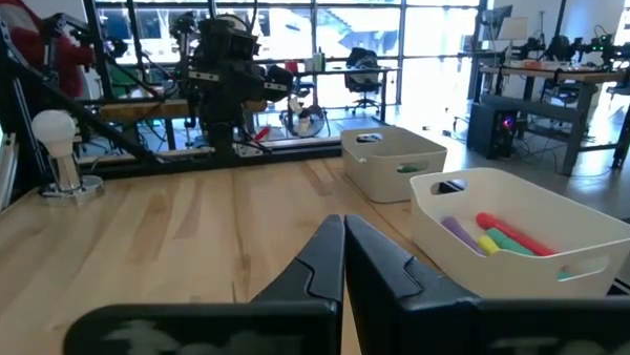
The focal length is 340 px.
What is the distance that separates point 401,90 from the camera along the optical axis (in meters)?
4.96

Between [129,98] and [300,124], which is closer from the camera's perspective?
[129,98]

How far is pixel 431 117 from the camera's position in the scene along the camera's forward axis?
4764 millimetres

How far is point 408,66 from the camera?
4855mm

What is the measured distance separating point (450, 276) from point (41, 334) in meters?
0.40

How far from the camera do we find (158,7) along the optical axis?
3.81m

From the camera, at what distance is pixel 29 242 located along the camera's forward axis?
46.5cm

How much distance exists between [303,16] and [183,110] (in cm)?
336.5

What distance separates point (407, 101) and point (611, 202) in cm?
303.6

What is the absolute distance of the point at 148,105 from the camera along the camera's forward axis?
5.274 ft

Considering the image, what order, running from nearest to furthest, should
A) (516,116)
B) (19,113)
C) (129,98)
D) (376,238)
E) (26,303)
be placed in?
(376,238) < (26,303) < (19,113) < (129,98) < (516,116)

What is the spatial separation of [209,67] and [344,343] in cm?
47.1

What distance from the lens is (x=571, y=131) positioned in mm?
2869

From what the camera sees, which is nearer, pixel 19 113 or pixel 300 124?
pixel 19 113

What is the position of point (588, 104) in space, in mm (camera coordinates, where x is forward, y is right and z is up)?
(2778, 2252, 600)

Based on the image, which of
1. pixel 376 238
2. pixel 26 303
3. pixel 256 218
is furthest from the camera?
pixel 256 218

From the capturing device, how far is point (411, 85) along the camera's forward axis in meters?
4.94

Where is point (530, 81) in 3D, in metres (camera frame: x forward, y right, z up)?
(3.354, 2.141, 0.953)

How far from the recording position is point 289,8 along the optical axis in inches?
172.54

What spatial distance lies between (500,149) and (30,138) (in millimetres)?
3595

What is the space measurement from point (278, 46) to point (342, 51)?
88.6 cm

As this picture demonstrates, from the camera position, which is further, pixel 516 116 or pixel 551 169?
pixel 516 116

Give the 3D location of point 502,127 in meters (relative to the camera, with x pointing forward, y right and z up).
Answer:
(3.288, 1.814, 0.483)
